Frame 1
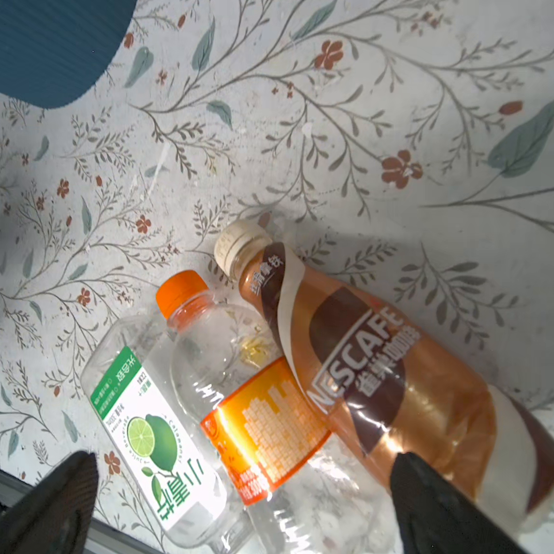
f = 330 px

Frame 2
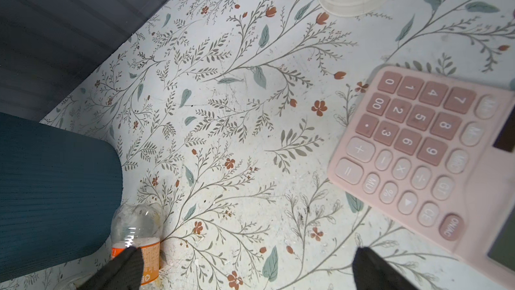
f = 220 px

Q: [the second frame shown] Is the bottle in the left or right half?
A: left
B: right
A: A
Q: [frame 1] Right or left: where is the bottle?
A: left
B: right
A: B
